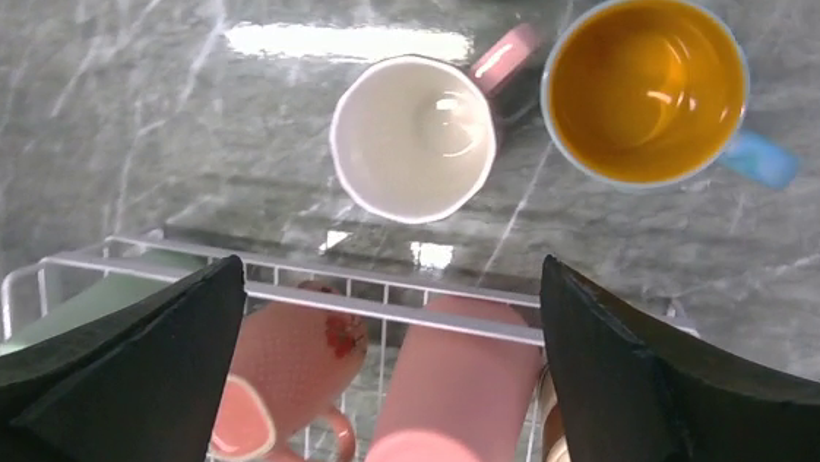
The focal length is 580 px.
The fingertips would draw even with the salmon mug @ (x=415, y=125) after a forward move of 20 centimeters.
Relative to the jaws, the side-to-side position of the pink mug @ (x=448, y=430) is 2 centimeters right.
